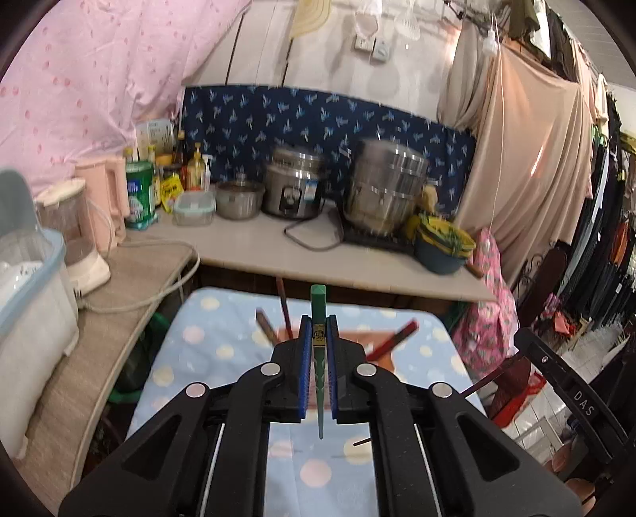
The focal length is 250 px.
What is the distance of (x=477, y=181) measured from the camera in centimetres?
96.3

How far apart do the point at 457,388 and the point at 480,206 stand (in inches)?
37.42

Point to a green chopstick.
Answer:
[319, 302]

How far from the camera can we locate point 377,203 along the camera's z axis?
2.576 ft

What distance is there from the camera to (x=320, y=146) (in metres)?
1.026

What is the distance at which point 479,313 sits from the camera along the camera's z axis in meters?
0.842

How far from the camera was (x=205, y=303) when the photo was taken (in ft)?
1.727

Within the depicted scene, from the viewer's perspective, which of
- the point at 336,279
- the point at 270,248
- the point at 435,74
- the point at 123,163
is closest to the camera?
the point at 123,163

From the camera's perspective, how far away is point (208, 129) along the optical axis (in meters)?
0.969

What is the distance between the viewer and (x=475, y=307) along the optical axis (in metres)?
0.861

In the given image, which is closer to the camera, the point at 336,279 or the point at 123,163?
the point at 123,163

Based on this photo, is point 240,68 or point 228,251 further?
point 240,68

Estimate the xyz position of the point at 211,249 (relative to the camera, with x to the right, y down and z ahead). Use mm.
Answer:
(-308, -22, 655)

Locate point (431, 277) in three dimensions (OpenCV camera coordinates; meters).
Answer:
(0.394, 0.069, 0.790)

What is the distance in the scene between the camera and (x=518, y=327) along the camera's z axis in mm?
886

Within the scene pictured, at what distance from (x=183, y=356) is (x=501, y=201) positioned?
1442 millimetres

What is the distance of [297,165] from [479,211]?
92.0 centimetres

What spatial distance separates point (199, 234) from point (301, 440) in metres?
0.644
